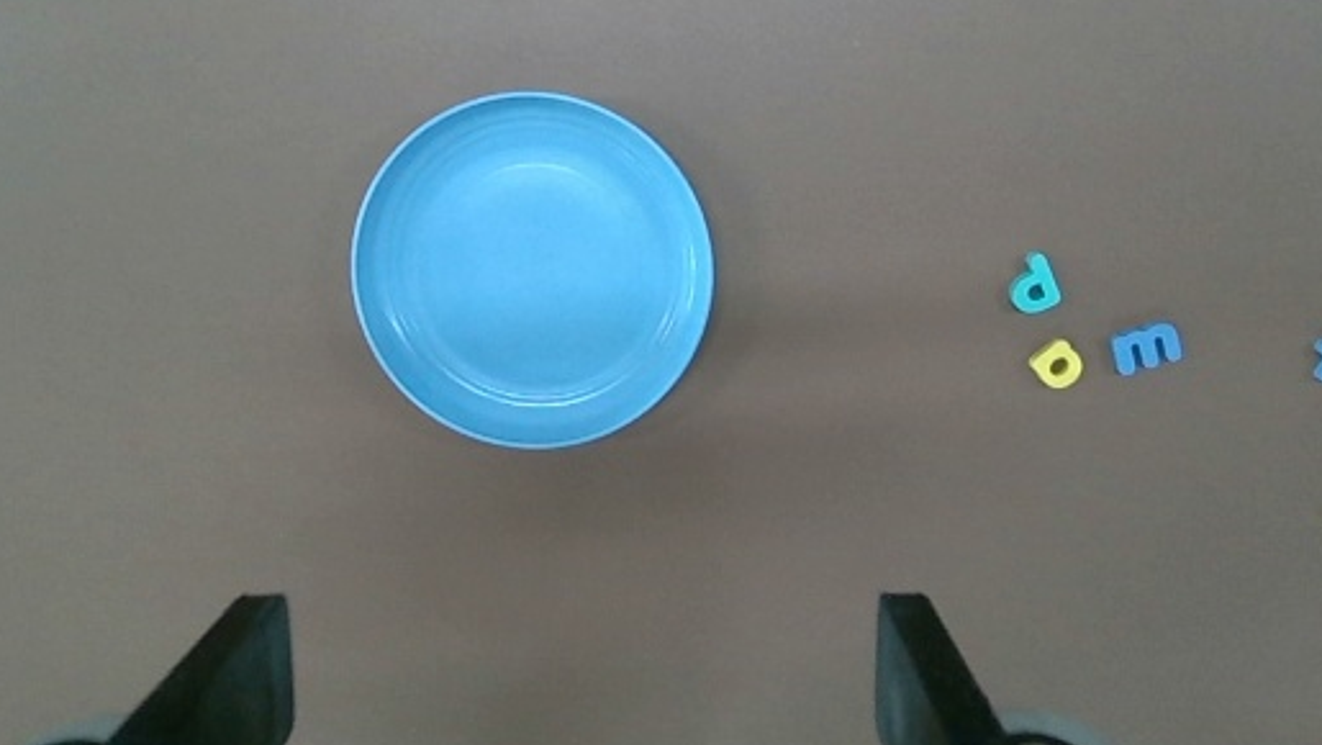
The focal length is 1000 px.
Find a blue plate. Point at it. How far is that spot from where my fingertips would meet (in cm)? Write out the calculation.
Where the fingertips would meet: pixel (587, 616), depth ≈ 16.4 cm
Blue plate: pixel (530, 253), depth ≈ 56.0 cm
Forward = object depth - fingertip depth = 56.0 - 16.4 = 39.6 cm
Right of the fingertips ≈ -5.7 cm
Down from the fingertips ≈ -5.5 cm
Straight-line distance = √(forward² + right² + down²) = √(39.6² + (-5.7)² + (-5.5)²) = 40.4 cm
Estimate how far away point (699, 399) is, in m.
0.577
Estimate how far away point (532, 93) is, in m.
0.528
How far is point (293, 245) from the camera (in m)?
0.567
